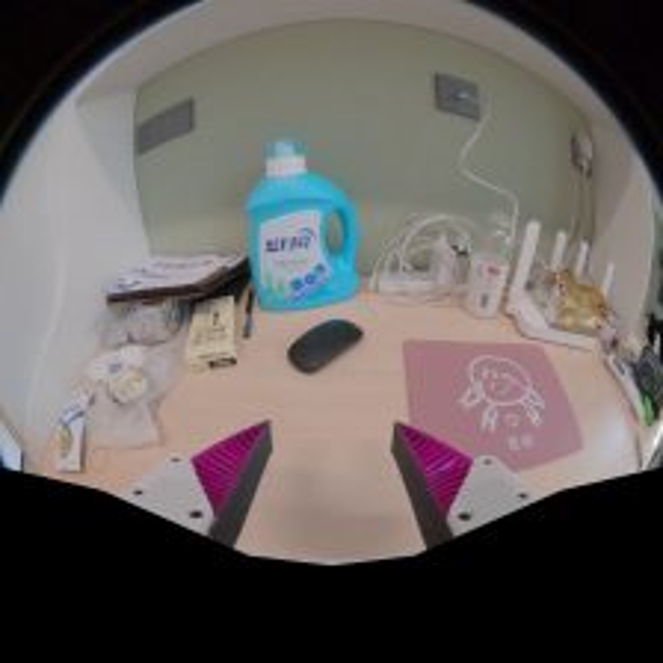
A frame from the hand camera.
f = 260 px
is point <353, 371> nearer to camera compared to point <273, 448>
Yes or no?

no

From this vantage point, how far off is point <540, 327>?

Close to 33.0 centimeters.

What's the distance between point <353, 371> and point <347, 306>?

Straight line: 15.2 centimeters.

